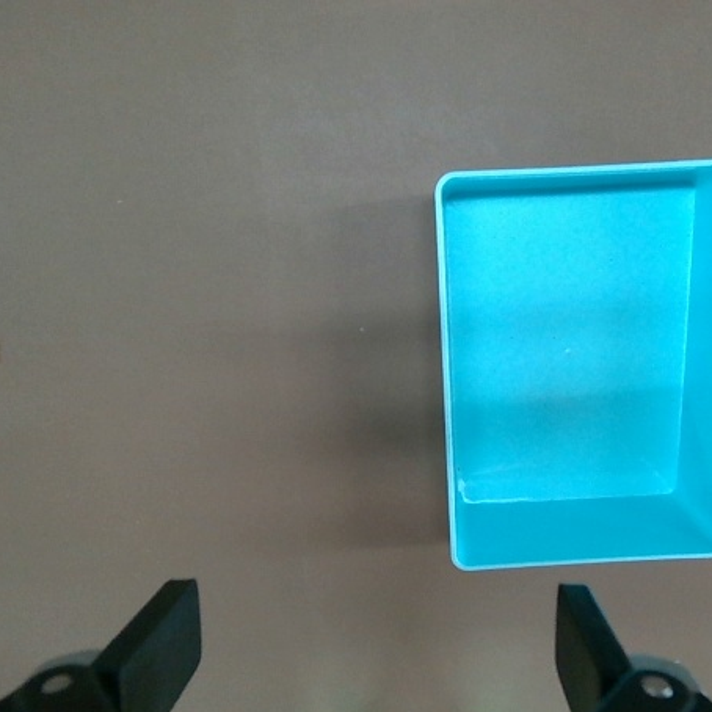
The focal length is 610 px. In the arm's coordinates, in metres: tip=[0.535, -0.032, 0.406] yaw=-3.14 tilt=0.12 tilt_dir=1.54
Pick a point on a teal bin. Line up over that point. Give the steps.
Teal bin: at (603, 286)
Going straight down, the gripper lands at: (409, 341)
Offset right in the picture ~ 0.175 m
Offset up in the picture ~ 0.050 m
Picture right, in the arm's axes = (cos(yaw), sin(yaw)) = (cos(-3.14), sin(-3.14)) = (-1.000, -0.002)
Picture up, in the arm's axes = (-sin(yaw), cos(yaw)) = (0.002, -1.000)
Move = offset right * picture right + offset up * picture up = 0.175 * (-1.000, -0.002) + 0.050 * (0.002, -1.000) = (-0.175, -0.050) m
Goal = tip + move = (0.535, -0.032) + (-0.175, -0.050) = (0.360, -0.082) m
Distance to move = sqrt((-0.175)**2 + (-0.050)**2) = 0.182 m
Lined up already (within 0.02 m)? 0.182 >= 0.02, so no
